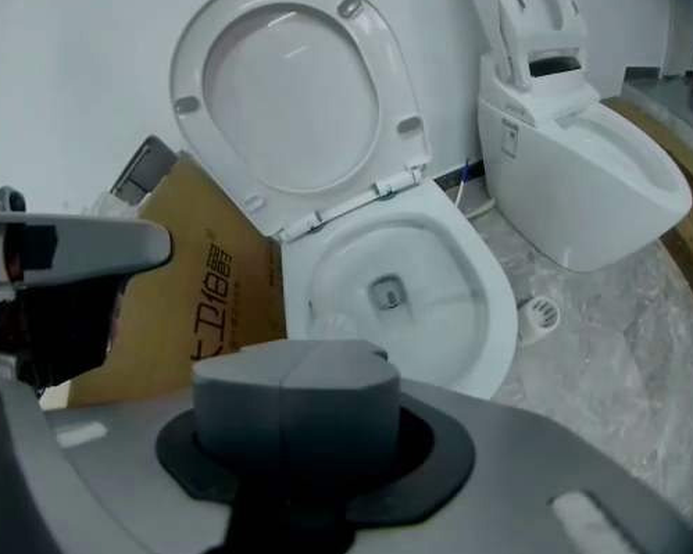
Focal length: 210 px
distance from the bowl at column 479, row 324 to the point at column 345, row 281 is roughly 29 cm
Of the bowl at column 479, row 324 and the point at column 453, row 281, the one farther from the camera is the point at column 453, row 281.
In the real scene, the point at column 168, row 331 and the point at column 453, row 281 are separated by 51 cm, point to point.
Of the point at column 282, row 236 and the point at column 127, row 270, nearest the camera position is the point at column 127, row 270.
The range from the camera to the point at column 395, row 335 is 48 cm.
